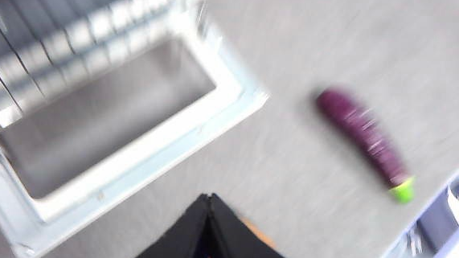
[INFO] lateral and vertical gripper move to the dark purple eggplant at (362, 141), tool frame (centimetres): right 19.2, down 9.9
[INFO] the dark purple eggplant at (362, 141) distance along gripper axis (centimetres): 31.8
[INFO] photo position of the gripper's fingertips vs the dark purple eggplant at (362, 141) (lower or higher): lower
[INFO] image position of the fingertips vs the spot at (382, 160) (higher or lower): lower
